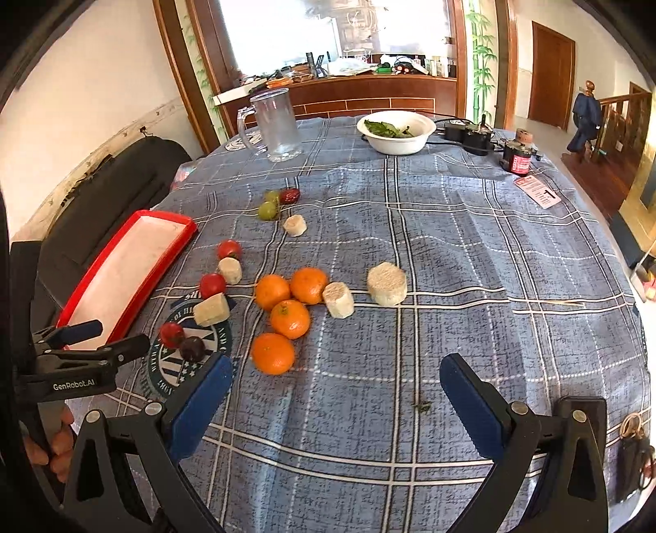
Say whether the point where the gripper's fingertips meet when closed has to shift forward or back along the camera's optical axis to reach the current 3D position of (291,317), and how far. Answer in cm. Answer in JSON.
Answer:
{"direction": "forward", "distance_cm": 8.2}

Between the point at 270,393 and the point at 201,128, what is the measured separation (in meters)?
1.689

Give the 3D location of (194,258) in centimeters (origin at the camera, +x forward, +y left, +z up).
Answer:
(32.0, 20.0, 3.5)

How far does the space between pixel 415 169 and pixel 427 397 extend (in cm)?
32.5

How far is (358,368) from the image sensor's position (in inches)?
7.97

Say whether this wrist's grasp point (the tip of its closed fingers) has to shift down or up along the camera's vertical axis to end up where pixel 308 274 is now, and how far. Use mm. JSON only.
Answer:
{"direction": "up", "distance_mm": 44}

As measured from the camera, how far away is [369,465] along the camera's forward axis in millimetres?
148

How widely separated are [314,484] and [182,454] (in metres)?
0.132

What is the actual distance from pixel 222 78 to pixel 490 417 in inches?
63.40

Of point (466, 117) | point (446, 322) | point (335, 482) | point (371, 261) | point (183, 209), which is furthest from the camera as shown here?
point (466, 117)

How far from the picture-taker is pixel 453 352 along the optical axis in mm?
195

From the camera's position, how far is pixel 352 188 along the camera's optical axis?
0.358 m

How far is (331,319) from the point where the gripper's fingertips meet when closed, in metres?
0.107

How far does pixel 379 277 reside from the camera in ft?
0.731

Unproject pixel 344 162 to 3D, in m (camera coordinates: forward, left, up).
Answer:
(0.426, -0.018, 0.219)

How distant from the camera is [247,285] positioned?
0.275 m

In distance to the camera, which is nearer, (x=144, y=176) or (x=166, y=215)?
(x=166, y=215)

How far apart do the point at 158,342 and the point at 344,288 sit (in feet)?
0.759

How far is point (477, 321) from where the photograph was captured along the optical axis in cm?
20.3

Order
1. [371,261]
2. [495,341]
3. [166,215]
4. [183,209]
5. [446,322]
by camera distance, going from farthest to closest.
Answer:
1. [183,209]
2. [166,215]
3. [371,261]
4. [446,322]
5. [495,341]

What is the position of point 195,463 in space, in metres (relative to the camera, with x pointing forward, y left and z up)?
(0.155, 0.123, -0.160)

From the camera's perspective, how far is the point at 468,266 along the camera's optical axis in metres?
0.236

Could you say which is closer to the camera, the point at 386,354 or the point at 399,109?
the point at 386,354

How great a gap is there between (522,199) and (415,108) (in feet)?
2.894

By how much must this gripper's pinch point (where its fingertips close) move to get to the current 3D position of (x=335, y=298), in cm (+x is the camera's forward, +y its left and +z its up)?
(8.9, 0.0, 2.3)

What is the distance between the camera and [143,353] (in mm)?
157

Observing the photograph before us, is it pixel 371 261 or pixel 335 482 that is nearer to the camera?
pixel 335 482
